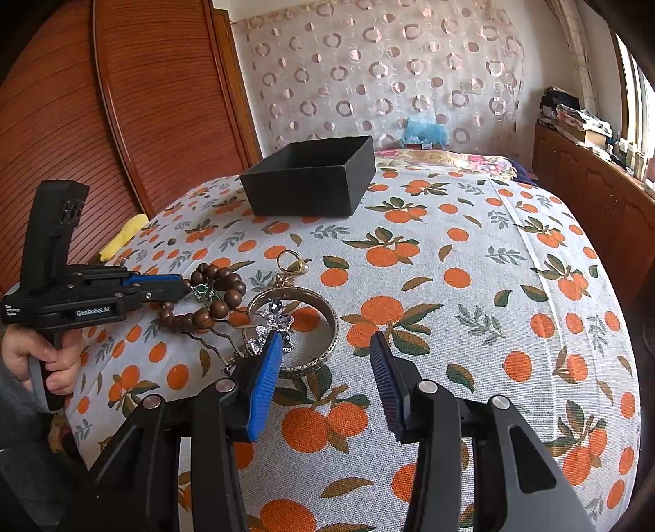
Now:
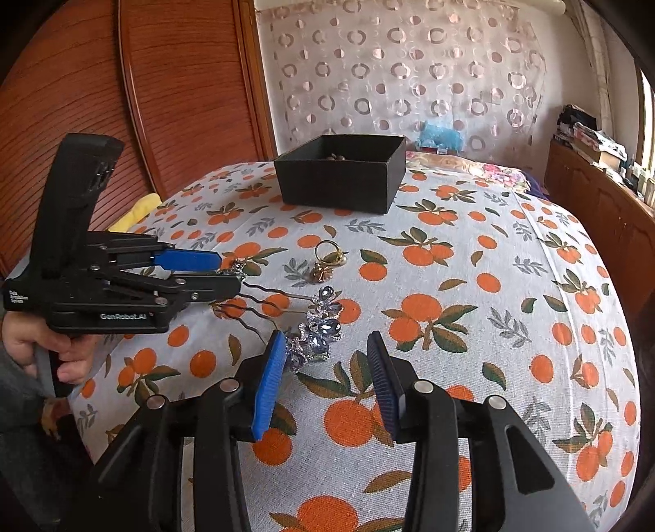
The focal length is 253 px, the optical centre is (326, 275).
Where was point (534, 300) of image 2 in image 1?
[510, 291]
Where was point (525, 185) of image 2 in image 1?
[511, 172]
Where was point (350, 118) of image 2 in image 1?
[333, 121]
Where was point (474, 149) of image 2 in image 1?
[459, 141]
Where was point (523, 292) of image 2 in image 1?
[496, 284]
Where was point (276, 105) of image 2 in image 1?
[259, 115]
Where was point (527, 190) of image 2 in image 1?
[514, 177]
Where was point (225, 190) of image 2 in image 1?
[203, 207]
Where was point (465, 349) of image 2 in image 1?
[427, 351]
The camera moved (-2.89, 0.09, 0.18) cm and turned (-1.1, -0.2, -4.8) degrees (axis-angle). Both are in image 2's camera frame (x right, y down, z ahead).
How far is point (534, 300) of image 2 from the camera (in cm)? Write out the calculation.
Match in image 1: (510, 291)
Lens distortion: too large to triangulate
Depth by eye: about 14.6 cm
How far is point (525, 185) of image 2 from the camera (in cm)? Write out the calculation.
Match in image 1: (511, 172)
Lens distortion: too large to triangulate
Depth by eye: about 91.8 cm
